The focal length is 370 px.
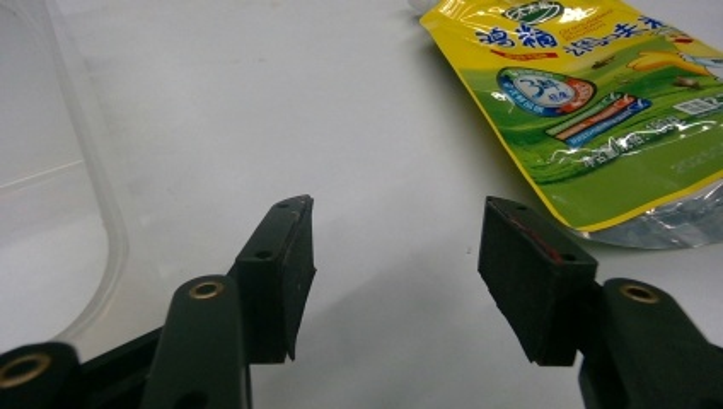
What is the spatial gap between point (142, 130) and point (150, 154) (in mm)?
18

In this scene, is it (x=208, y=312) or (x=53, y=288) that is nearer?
(x=208, y=312)

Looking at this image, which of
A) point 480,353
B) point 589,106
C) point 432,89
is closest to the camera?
point 480,353

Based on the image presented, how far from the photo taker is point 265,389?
0.340 ft

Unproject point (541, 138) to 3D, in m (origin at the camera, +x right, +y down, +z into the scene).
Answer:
(0.070, -0.026, 0.144)

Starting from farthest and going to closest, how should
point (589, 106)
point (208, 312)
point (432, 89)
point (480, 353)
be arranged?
point (432, 89), point (589, 106), point (480, 353), point (208, 312)

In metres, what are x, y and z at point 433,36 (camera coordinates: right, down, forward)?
(0.038, -0.088, 0.194)

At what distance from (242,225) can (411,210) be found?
6.4 cm

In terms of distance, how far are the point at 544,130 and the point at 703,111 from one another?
1.87 inches

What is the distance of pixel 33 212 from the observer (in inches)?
5.57

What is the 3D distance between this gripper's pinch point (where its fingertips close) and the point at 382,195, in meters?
0.037

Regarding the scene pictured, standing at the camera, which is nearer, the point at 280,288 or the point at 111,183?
the point at 280,288

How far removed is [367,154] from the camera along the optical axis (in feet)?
0.535

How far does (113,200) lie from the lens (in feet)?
0.477

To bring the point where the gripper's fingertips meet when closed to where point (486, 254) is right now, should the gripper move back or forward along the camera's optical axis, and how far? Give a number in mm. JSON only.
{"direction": "back", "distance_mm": 19}

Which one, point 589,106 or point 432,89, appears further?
point 432,89

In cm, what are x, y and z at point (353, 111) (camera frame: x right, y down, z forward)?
(-0.4, -4.6, 18.1)

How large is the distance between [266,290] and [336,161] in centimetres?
9.6

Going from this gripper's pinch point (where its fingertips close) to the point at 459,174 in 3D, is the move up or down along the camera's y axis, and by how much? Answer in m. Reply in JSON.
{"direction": "up", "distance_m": 0.020}

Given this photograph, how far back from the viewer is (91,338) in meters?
0.113

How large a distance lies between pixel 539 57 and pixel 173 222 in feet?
0.626

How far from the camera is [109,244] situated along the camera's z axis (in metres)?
0.133

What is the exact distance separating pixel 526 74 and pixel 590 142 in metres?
0.057

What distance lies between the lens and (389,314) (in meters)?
0.118

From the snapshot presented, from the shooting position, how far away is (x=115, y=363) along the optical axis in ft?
0.200

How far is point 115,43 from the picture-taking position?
218mm

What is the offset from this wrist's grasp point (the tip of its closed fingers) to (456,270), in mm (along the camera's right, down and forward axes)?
(23, 15, 14)
